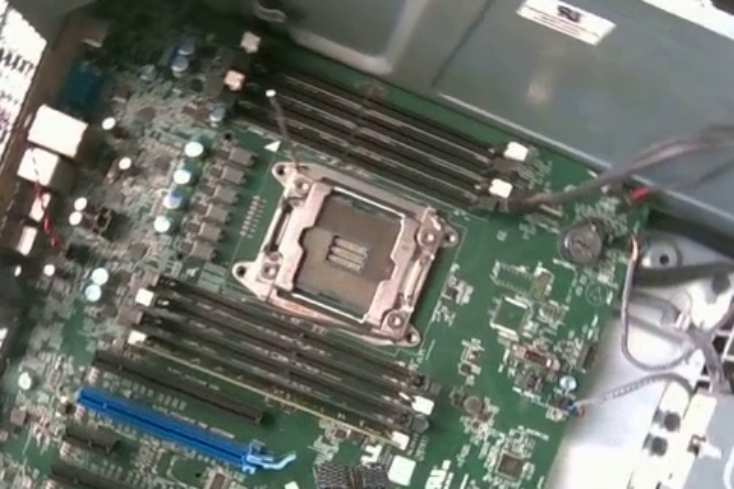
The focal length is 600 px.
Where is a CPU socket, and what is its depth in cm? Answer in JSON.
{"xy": [350, 248], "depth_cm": 31.6}
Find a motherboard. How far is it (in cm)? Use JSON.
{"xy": [289, 283], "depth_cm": 30.9}
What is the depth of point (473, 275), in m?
0.32
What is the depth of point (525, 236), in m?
0.32
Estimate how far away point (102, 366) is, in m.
0.30
